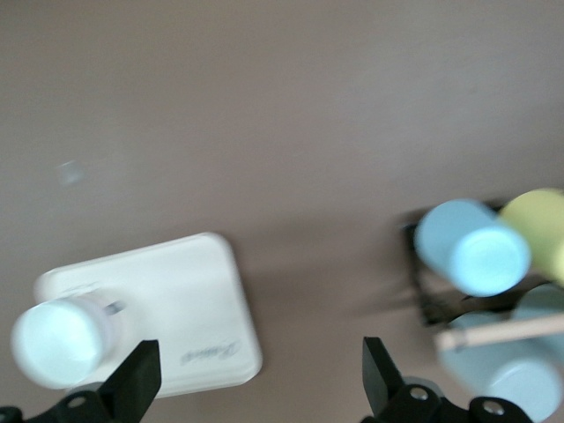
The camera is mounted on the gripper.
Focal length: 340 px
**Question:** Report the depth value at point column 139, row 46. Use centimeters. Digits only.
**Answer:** 44.6

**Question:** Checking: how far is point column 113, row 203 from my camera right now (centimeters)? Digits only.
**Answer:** 48.2

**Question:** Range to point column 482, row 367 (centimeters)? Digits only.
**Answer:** 30.8

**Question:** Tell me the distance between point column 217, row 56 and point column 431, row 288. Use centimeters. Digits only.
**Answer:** 40.1

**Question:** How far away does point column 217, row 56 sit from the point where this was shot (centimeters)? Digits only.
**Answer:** 43.4

